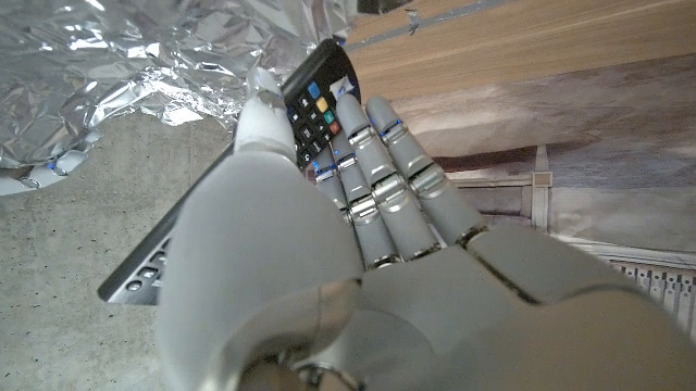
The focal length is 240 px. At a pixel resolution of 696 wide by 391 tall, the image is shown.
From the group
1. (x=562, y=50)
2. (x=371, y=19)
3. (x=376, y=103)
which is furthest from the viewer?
(x=562, y=50)

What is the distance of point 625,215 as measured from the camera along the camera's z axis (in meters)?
0.38

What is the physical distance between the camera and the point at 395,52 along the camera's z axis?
394 mm

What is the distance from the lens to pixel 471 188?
509 millimetres

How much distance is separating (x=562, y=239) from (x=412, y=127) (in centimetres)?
35.7

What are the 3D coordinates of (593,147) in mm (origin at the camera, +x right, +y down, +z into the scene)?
(420, -84, 406)

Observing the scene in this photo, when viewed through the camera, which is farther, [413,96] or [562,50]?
[413,96]

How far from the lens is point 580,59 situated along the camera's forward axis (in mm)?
389

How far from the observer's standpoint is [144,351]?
2.574 feet

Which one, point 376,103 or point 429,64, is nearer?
point 376,103

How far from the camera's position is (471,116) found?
0.52 metres

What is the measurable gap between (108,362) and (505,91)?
1.22 m

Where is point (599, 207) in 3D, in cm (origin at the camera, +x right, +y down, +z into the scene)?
(42.1, 1.0, 39.7)

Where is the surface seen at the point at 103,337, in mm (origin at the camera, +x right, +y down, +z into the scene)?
(-691, 361, 700)

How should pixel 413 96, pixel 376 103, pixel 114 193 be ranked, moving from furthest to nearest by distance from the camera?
pixel 114 193 → pixel 413 96 → pixel 376 103

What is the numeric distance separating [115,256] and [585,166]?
44.68 inches

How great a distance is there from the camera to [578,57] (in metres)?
0.38

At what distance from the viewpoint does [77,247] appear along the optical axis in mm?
644

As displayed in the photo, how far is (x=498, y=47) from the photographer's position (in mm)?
365

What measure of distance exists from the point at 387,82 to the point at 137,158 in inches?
29.85

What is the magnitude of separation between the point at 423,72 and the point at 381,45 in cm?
12.8

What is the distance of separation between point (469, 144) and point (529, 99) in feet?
0.41

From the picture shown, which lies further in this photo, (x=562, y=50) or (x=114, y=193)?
(x=114, y=193)
